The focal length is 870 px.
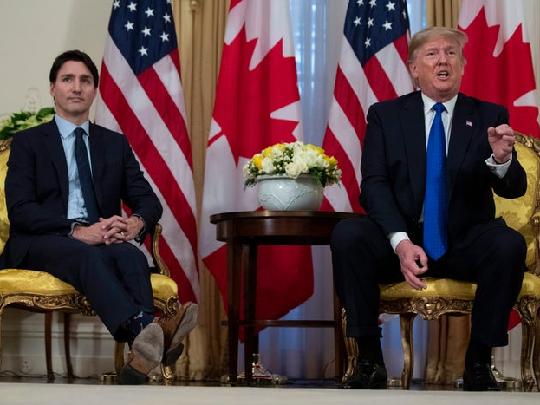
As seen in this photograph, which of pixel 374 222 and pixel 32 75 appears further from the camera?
pixel 32 75

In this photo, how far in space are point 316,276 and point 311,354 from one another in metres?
0.46

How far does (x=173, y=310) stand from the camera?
3.77 m

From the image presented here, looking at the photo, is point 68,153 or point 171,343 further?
point 68,153

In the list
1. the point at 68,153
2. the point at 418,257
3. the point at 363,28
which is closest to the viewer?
the point at 418,257

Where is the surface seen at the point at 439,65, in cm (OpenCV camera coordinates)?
(70, -56, 357)

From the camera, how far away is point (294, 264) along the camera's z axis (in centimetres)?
485

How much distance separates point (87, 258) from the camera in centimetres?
342

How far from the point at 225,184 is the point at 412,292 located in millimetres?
1793

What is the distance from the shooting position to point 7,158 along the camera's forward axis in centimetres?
420

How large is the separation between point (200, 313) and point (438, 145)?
2159 millimetres

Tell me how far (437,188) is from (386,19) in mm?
1758

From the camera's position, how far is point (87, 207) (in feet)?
12.7

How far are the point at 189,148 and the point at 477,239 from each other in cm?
218

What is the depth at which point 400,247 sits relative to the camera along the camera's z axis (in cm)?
313

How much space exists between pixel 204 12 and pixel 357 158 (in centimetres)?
137

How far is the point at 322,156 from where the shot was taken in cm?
428

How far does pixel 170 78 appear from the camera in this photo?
504 cm

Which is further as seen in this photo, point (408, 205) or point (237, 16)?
point (237, 16)

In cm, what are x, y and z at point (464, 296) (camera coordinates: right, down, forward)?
(76, 37, 339)

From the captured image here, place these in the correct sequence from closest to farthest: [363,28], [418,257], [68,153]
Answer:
[418,257] < [68,153] < [363,28]

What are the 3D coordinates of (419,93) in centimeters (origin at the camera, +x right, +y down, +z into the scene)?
(63, -46, 369)

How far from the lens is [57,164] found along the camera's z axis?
12.8 ft
